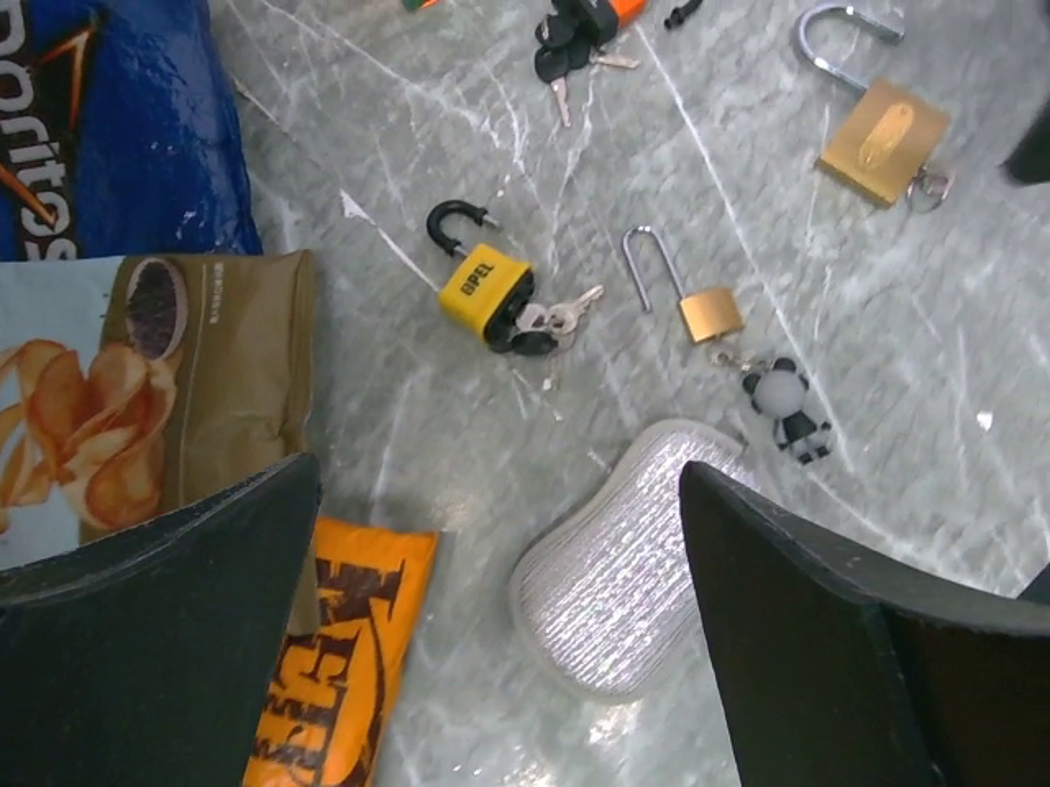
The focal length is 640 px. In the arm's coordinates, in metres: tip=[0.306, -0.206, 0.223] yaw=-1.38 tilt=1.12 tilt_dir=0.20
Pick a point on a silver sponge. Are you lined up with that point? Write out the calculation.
Silver sponge: at (602, 602)
Going straight down, the gripper lands at: (524, 519)
Error right in the image ≈ 0.042 m
Error up in the image ≈ -0.043 m
Image right, in the arm's axes = (cos(yaw), sin(yaw)) = (cos(-1.38), sin(-1.38)) = (0.190, -0.982)
Image up, in the arm's axes = (-sin(yaw), cos(yaw)) = (0.982, 0.190)
Move = error right × image right + error up × image up = 0.042 × (0.190, -0.982) + (-0.043) × (0.982, 0.190) = (-0.034, -0.049) m
New position = tip + move = (0.306, -0.206) + (-0.034, -0.049) = (0.272, -0.255) m
Length of the move = √((-0.034)² + (-0.049)²) = 0.060 m
Lined up (within 0.02 m)? 0.060 ≥ 0.02, so no
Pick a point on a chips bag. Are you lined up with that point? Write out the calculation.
Chips bag: at (337, 676)
Going straight down, the gripper lands at: (524, 519)
Error right in the image ≈ -0.081 m
Error up in the image ≈ -0.073 m
Image right, in the arm's axes = (cos(yaw), sin(yaw)) = (cos(-1.38), sin(-1.38)) = (0.190, -0.982)
Image up, in the arm's axes = (-sin(yaw), cos(yaw)) = (0.982, 0.190)
Move = error right × image right + error up × image up = -0.081 × (0.190, -0.982) + (-0.073) × (0.982, 0.190) = (-0.087, 0.066) m
New position = tip + move = (0.306, -0.206) + (-0.087, 0.066) = (0.219, -0.140) m
Length of the move = √((-0.087)² + 0.066²) = 0.109 m
Lined up (within 0.02 m)? 0.109 ≥ 0.02, so no
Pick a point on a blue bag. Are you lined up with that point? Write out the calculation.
Blue bag: at (122, 163)
Going straight down, the gripper lands at: (524, 519)
Error right in the image ≈ -0.209 m
Error up in the image ≈ 0.177 m
Image right, in the arm's axes = (cos(yaw), sin(yaw)) = (cos(-1.38), sin(-1.38)) = (0.190, -0.982)
Image up, in the arm's axes = (-sin(yaw), cos(yaw)) = (0.982, 0.190)
Move = error right × image right + error up × image up = -0.209 × (0.190, -0.982) + 0.177 × (0.982, 0.190) = (0.134, 0.239) m
New position = tip + move = (0.306, -0.206) + (0.134, 0.239) = (0.440, 0.033) m
Length of the move = √(0.134² + 0.239²) = 0.274 m
Lined up (within 0.02 m)? 0.274 ≥ 0.02, so no
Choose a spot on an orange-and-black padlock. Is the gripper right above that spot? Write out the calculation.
Orange-and-black padlock: at (489, 287)
Going straight down, the gripper lands at: (524, 519)
Error right in the image ≈ -0.018 m
Error up in the image ≈ 0.122 m
Image right, in the arm's axes = (cos(yaw), sin(yaw)) = (cos(-1.38), sin(-1.38)) = (0.190, -0.982)
Image up, in the arm's axes = (-sin(yaw), cos(yaw)) = (0.982, 0.190)
Move = error right × image right + error up × image up = -0.018 × (0.190, -0.982) + 0.122 × (0.982, 0.190) = (0.116, 0.041) m
New position = tip + move = (0.306, -0.206) + (0.116, 0.041) = (0.422, -0.165) m
Length of the move = √(0.116² + 0.041²) = 0.123 m
Lined up (within 0.02 m)? 0.123 ≥ 0.02, so no
